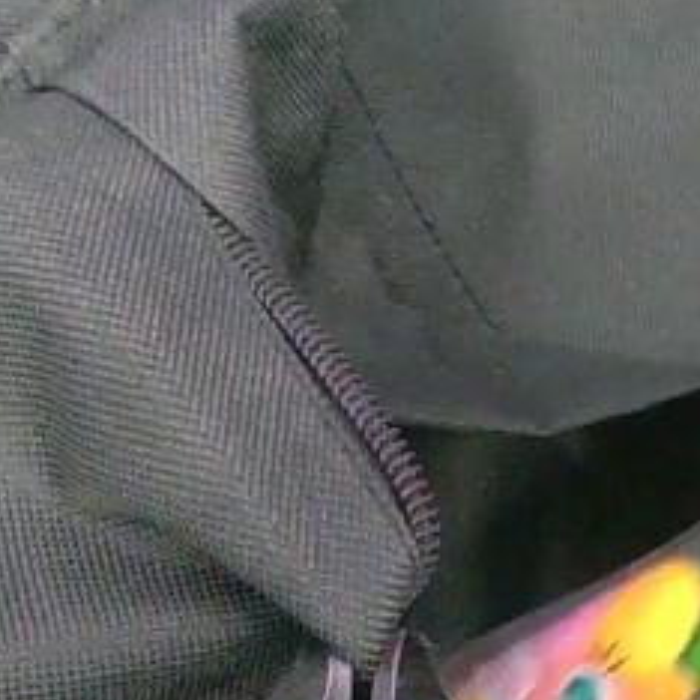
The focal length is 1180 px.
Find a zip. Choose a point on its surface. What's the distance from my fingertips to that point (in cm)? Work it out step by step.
Where the fingertips would meet: pixel (372, 660), depth ≈ 14.9 cm
Zip: pixel (318, 354), depth ≈ 13.1 cm
Ahead = object depth − fingertip depth = 13.1 − 14.9 = -1.8 cm
Right of the fingertips ≈ -0.5 cm
Down from the fingertips ≈ -3.6 cm
Straight-line distance = √(ahead² + right² + down²) = √((-1.8)² + (-0.5)² + (-3.6)²) = 4.1 cm
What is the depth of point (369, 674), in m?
0.127
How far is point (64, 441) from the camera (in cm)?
12.9
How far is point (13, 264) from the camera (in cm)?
12.7
